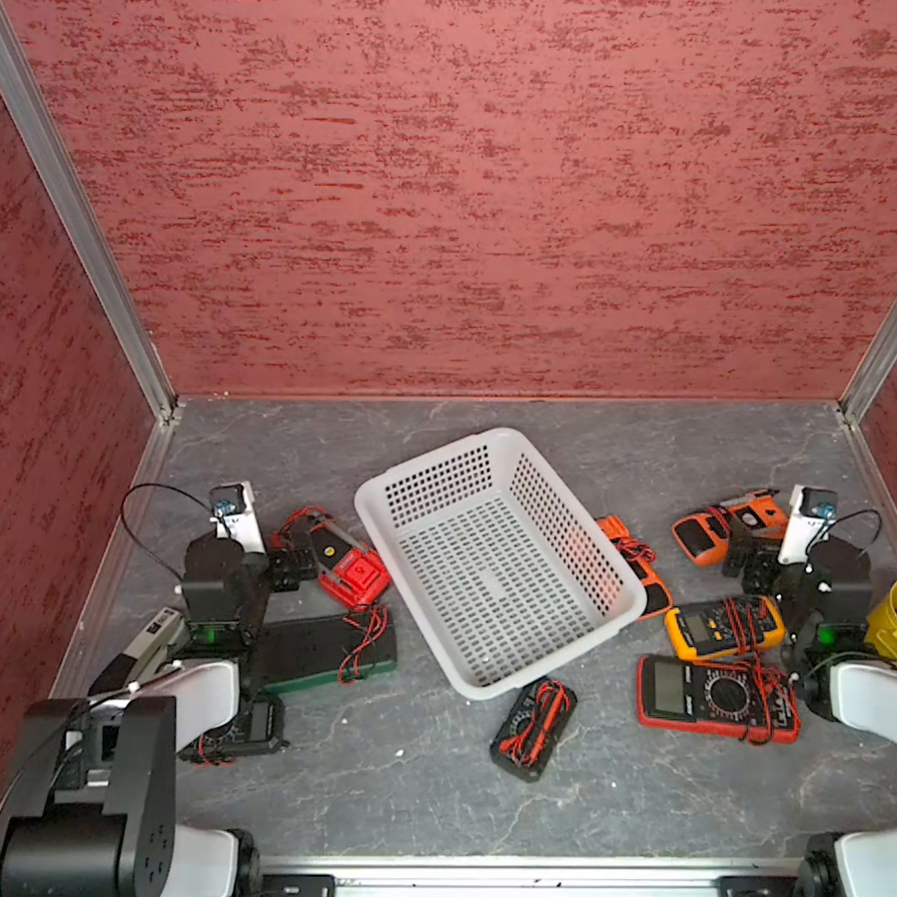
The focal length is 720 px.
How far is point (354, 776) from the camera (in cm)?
84.6
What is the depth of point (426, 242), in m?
1.033
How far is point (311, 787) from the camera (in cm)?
83.8
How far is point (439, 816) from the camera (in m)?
0.819
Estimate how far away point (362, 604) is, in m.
0.951
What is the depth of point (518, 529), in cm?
105.5
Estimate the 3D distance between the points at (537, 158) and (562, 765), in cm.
75.5
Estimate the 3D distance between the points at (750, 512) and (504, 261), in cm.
51.2
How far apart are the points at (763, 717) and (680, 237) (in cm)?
65.0
